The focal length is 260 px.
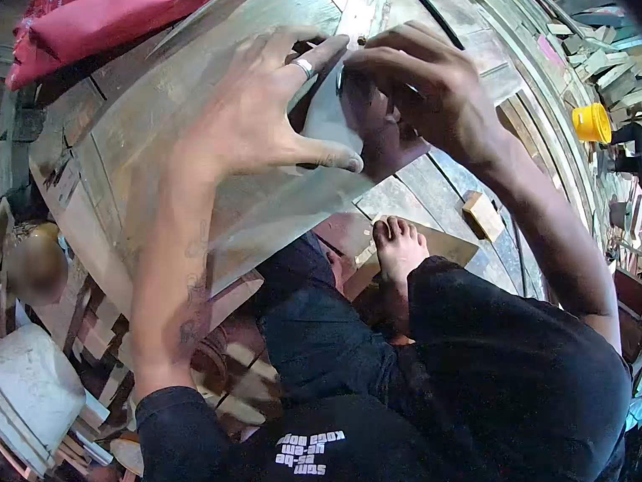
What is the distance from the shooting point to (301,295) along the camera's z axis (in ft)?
1.378

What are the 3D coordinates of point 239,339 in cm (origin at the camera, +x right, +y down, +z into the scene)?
(-34.8, 42.2, 102.1)

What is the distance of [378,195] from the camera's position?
951mm

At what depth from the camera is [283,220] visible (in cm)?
25.2

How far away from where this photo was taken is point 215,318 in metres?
0.282

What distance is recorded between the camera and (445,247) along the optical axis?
0.582 m

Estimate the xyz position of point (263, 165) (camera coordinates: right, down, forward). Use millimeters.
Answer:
(-44, -58, 190)

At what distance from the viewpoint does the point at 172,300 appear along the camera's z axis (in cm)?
19.3

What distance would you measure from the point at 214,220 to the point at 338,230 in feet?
2.486

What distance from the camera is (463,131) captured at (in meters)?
0.151

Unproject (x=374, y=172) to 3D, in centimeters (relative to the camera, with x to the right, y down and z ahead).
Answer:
(5.3, -6.8, 24.7)

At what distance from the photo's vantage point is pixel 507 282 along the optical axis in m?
1.105

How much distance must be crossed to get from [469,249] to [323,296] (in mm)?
350

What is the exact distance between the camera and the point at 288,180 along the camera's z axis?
235mm
